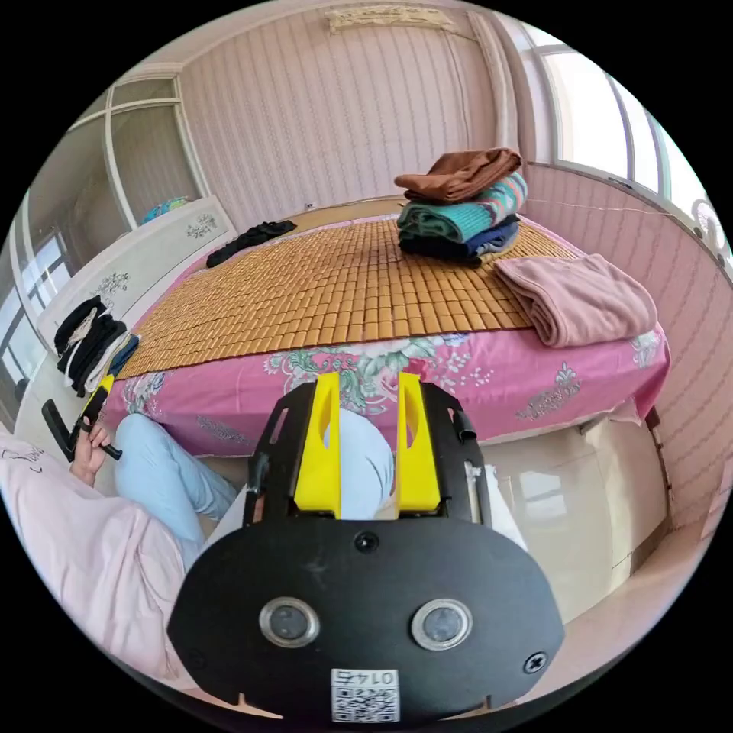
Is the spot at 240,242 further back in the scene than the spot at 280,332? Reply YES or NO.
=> YES
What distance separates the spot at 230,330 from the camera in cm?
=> The distance between the lens and the spot at 230,330 is 46.7 cm.
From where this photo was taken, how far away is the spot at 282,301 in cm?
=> The distance from the camera to the spot at 282,301 is 50.2 cm.
